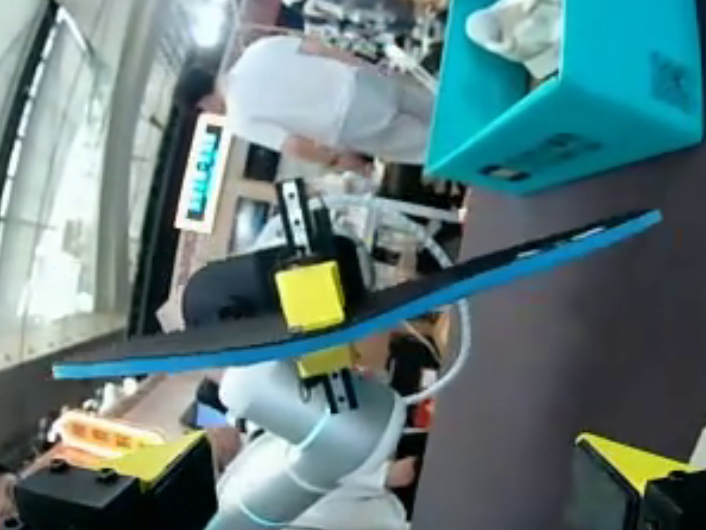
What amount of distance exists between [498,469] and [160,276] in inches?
283.47

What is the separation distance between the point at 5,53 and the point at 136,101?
1.964 metres

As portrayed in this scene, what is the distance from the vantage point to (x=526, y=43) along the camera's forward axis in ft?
1.727

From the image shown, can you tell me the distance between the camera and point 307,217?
0.915 feet

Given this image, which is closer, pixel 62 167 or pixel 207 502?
pixel 207 502

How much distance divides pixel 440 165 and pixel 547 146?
177mm

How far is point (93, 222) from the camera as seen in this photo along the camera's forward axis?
636.2 cm

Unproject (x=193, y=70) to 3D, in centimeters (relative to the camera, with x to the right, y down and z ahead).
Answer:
(-226.1, -269.7, 638.0)

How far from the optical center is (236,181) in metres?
6.722

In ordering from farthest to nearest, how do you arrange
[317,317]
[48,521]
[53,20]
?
[53,20] → [317,317] → [48,521]

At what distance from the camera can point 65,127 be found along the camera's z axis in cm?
567.0

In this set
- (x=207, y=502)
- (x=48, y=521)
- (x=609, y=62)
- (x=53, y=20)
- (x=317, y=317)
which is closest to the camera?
(x=48, y=521)

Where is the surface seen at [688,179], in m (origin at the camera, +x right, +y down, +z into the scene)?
(0.270, -0.070, 0.336)

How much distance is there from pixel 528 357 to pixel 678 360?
260 mm

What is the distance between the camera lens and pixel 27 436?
196.06 inches

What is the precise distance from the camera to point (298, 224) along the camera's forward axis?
27.9 centimetres

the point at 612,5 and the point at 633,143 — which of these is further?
the point at 633,143

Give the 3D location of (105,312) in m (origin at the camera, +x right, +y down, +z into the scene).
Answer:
(-3.701, 0.706, 6.813)

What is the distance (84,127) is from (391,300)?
276.73 inches

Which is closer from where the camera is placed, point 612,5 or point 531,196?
point 612,5

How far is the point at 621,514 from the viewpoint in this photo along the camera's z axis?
0.247ft

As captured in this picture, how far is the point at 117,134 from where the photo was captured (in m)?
6.087

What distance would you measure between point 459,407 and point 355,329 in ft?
2.133
